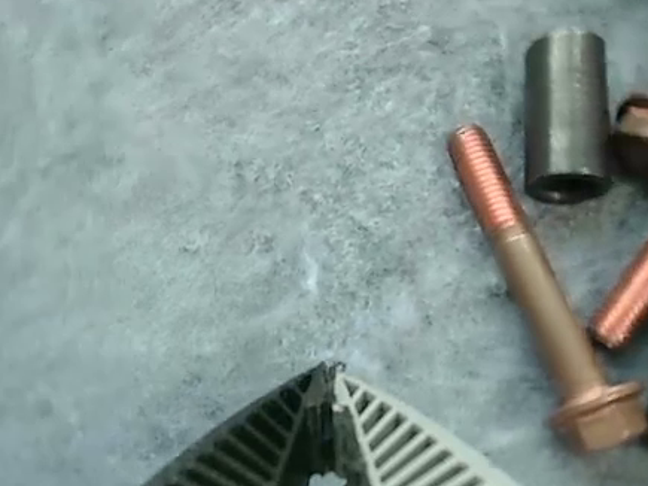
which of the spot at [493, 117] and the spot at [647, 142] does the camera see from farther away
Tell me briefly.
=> the spot at [493, 117]
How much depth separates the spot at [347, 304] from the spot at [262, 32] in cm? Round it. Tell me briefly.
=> Approximately 3 centimeters.
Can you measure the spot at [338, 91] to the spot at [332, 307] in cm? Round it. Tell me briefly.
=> Around 5 centimeters.
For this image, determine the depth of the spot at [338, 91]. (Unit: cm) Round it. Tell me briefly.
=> Roughly 17 centimeters from the viewpoint.
